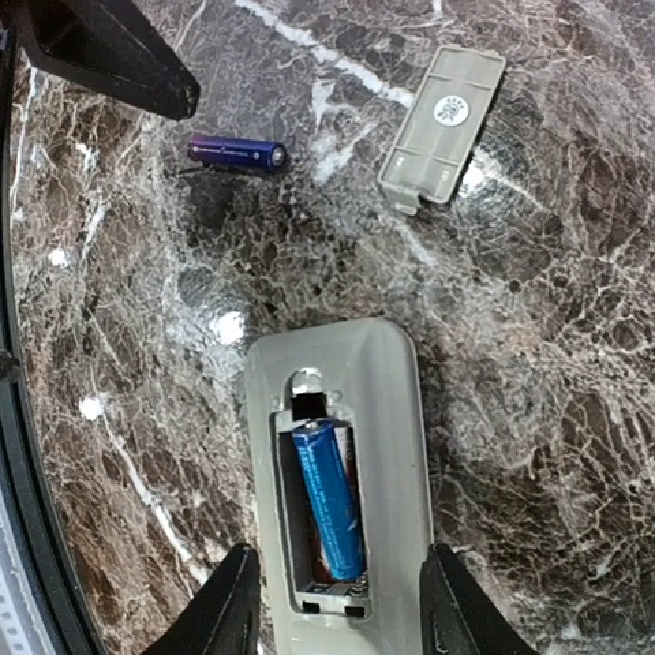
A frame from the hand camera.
How close are the fingertips to the grey battery cover at (444, 123), distance-wise? Use millimeters.
124 millimeters

